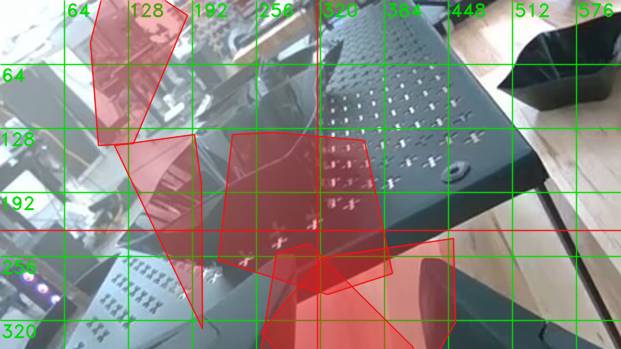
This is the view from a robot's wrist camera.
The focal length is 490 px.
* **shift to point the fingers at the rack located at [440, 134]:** right: 3 cm, up: 1 cm
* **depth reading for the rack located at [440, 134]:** 19 cm
